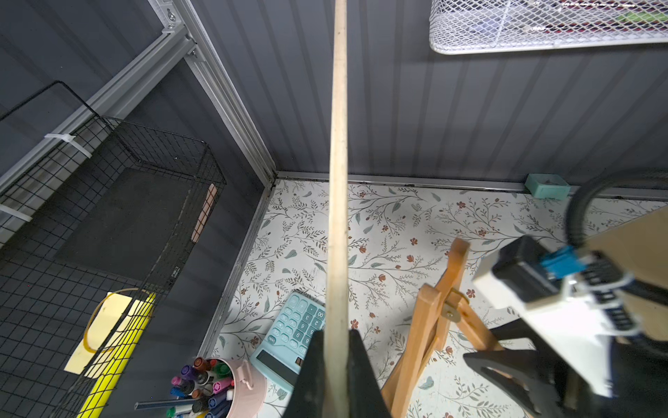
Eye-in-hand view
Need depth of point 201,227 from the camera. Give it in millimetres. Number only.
318
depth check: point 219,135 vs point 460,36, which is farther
point 219,135
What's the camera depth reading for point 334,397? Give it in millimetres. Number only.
70
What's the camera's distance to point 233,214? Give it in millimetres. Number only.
618
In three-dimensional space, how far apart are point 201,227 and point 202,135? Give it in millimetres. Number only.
273
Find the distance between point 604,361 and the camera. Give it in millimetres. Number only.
149
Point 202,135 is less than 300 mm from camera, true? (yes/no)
No.
